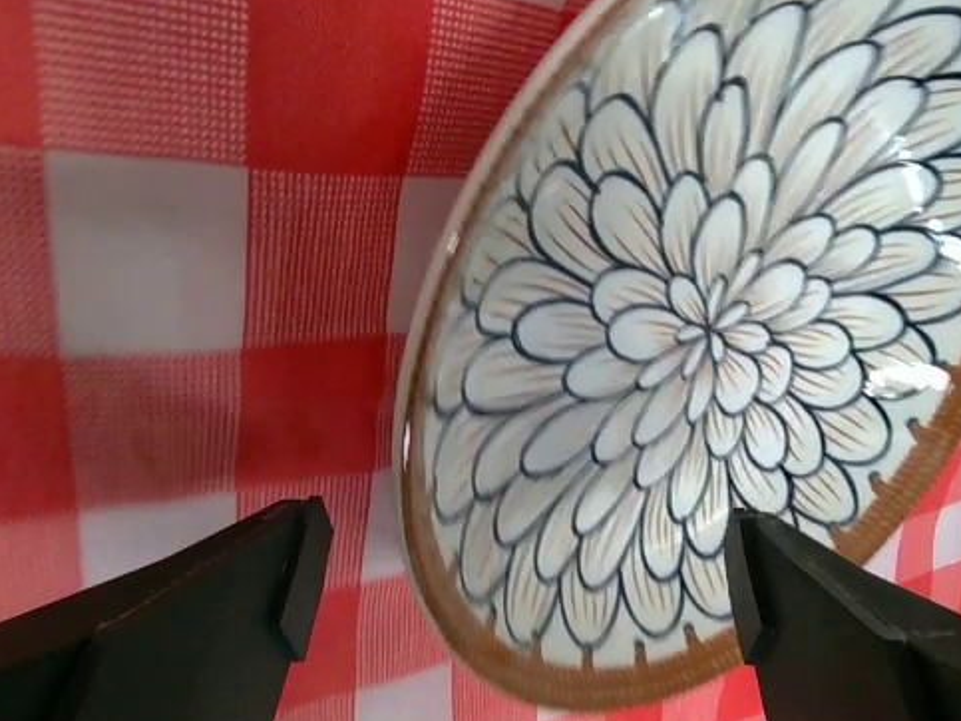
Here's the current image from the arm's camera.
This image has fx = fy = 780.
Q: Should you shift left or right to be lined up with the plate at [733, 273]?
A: right
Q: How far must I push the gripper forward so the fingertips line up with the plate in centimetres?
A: 7.8
